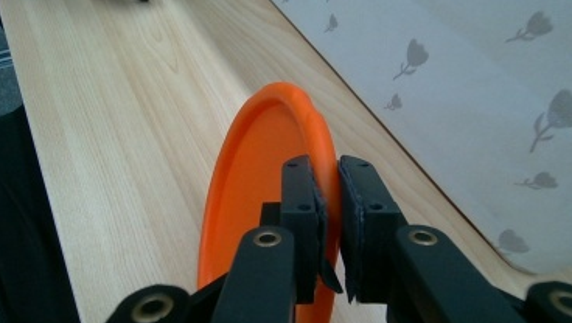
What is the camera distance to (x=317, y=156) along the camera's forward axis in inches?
4.47

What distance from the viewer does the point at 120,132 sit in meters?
0.278

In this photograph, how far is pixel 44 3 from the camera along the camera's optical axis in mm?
359

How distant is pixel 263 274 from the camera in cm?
6.2

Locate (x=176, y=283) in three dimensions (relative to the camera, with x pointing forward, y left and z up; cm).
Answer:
(21.8, 7.0, -7.8)

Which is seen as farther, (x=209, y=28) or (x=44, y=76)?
(x=209, y=28)

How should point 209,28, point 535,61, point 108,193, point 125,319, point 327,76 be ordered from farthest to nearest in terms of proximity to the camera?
point 209,28 → point 327,76 → point 108,193 → point 535,61 → point 125,319

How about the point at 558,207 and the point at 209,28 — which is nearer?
the point at 558,207

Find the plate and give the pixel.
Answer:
(257, 176)

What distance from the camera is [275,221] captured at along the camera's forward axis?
3.49 inches

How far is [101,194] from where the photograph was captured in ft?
0.815

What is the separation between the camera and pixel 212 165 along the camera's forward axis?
26.6 centimetres

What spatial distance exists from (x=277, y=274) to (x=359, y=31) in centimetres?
24.7

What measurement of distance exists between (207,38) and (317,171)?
0.936 ft

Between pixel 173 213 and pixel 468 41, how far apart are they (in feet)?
0.722

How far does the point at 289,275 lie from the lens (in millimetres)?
62

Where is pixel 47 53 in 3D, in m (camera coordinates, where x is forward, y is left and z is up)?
(0.321, 0.223, 0.101)

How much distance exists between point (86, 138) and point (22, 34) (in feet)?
0.505
